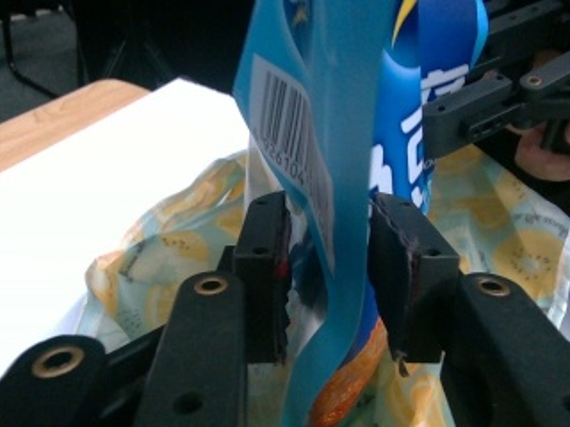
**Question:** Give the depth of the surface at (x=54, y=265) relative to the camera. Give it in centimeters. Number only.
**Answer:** 24.3

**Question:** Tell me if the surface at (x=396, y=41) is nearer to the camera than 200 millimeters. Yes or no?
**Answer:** yes

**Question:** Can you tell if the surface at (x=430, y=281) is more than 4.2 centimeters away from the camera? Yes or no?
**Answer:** yes

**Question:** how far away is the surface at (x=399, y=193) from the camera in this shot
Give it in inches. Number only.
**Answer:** 4.6

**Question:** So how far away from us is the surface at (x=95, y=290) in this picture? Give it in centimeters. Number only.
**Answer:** 18.0

